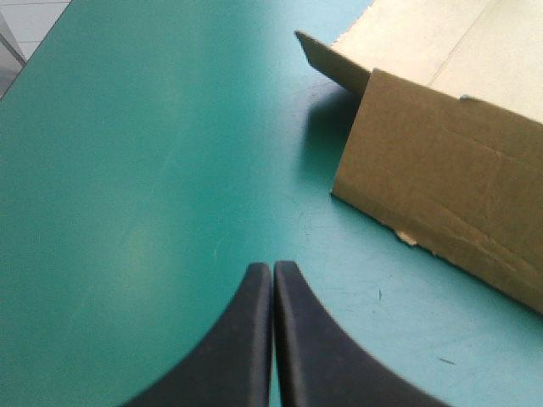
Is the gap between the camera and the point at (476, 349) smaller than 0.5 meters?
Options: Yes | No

Yes

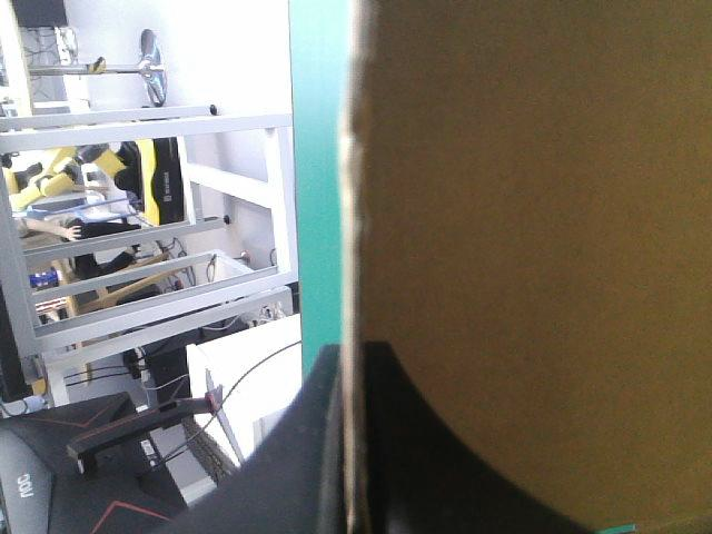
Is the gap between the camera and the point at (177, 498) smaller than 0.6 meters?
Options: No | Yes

No

